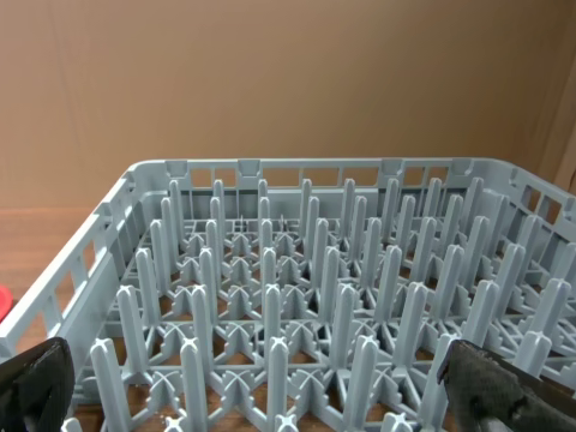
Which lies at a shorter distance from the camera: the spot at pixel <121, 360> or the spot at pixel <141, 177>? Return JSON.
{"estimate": "spot at pixel <121, 360>"}
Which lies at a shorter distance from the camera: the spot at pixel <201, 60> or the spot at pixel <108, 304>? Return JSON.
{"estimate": "spot at pixel <108, 304>"}
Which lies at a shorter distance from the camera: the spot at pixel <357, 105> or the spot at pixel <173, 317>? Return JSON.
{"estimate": "spot at pixel <173, 317>"}
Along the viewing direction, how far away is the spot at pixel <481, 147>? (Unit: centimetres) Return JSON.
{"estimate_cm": 63.6}
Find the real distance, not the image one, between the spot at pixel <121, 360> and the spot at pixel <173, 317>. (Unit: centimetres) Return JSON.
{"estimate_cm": 5.9}
